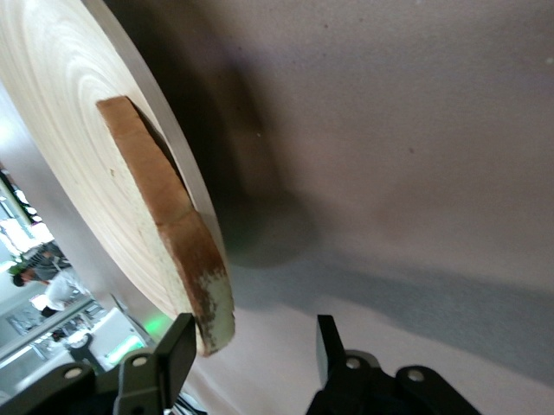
Locate a plate and estimate the distance from the camera (centimeters). -> <61, 130>, 31.5 cm
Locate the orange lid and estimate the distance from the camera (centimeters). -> I can't spot any orange lid.
How much distance separates the camera from point <149, 337>? Reply in plain English. -> Roughly 82.7 cm.
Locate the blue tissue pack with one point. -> I can't answer that: there isn't a blue tissue pack in the photo.
From point <386, 94>, how far is point <67, 222>? Reply in plain English. -> The distance is about 88.4 cm.
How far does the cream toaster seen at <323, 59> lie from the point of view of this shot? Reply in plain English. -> I can't find the cream toaster in this picture.
